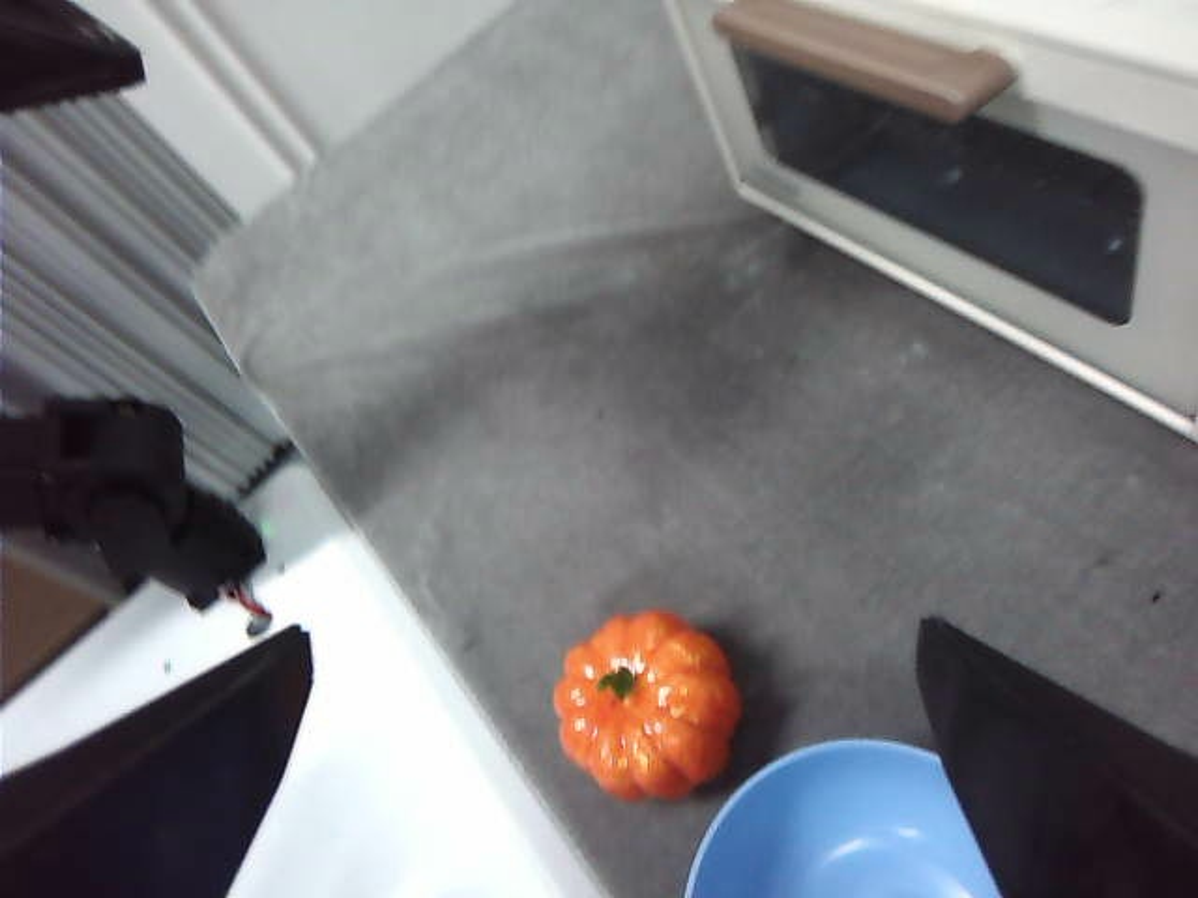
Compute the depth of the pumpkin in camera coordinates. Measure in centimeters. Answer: roughly 35.8 centimetres
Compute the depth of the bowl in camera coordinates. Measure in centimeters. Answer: roughly 33.8 centimetres
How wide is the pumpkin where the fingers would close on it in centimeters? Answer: roughly 8.4 centimetres
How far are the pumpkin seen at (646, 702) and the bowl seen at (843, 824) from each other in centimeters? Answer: roughly 9.0 centimetres
